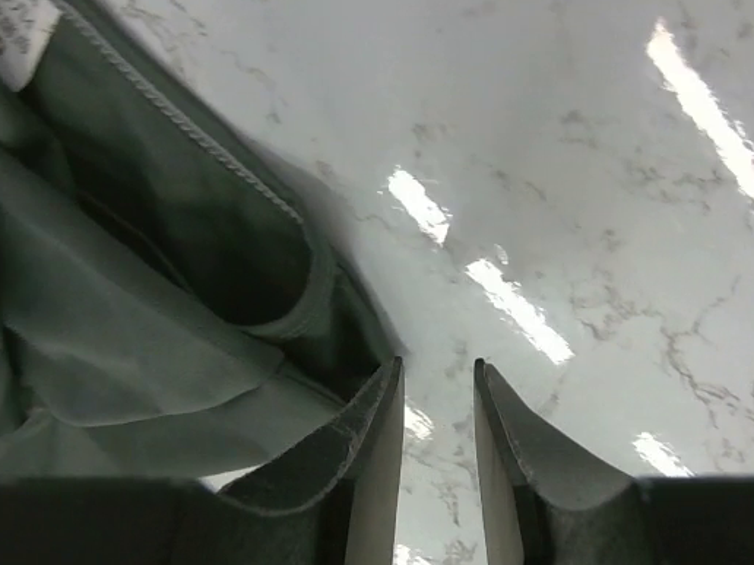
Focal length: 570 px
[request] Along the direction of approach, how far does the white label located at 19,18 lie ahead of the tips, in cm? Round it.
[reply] 8 cm
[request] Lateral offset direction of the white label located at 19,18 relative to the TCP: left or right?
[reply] left
